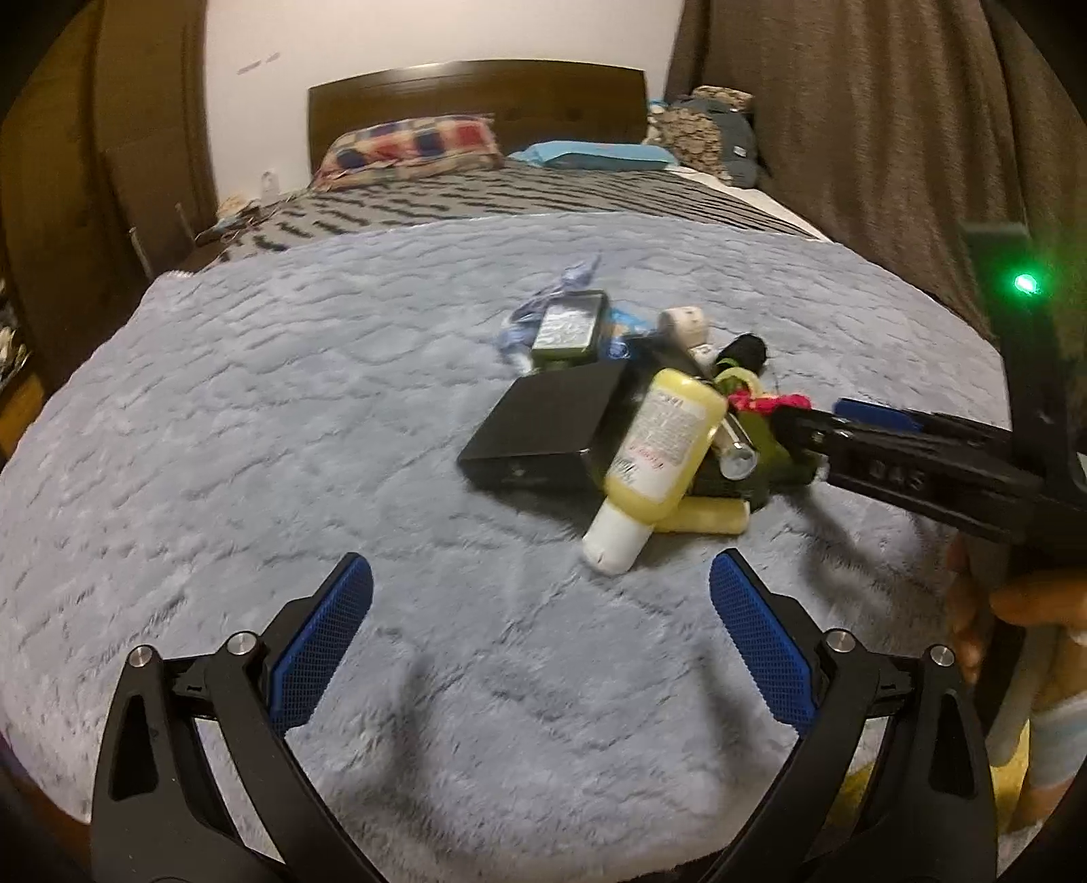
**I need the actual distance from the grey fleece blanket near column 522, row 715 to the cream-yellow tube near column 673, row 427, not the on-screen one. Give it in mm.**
about 116mm

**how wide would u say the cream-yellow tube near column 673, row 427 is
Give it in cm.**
about 3cm

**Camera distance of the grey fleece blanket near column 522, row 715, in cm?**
about 12cm

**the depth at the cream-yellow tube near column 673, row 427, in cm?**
about 14cm

